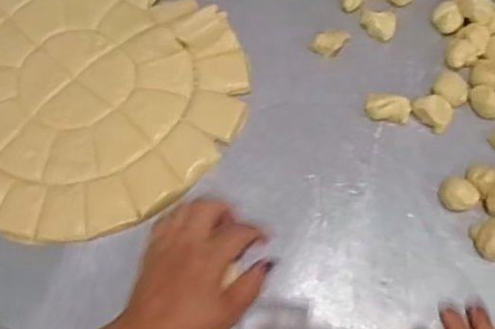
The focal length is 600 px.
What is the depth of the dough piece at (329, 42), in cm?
57.7
